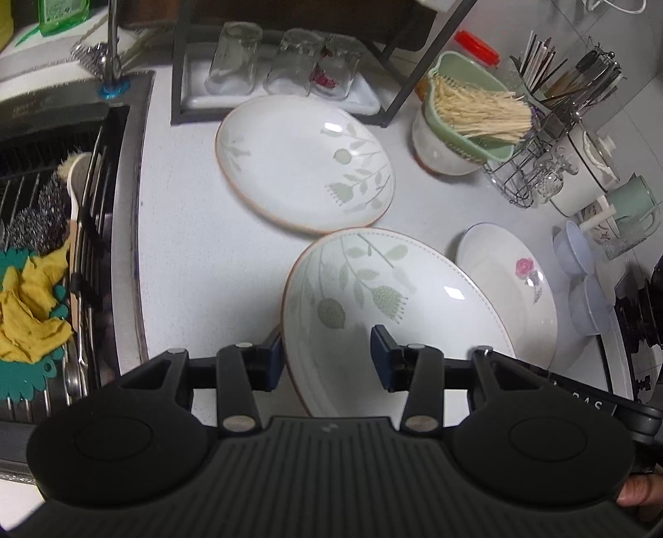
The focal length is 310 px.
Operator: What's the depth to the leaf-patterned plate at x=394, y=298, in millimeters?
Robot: 213 mm.
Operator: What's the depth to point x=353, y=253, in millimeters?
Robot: 202 mm.
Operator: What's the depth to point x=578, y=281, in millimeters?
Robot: 467 mm.
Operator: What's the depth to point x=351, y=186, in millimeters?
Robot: 327 mm.
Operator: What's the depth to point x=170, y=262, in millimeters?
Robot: 227 mm.
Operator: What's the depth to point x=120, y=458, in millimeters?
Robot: 40 mm.
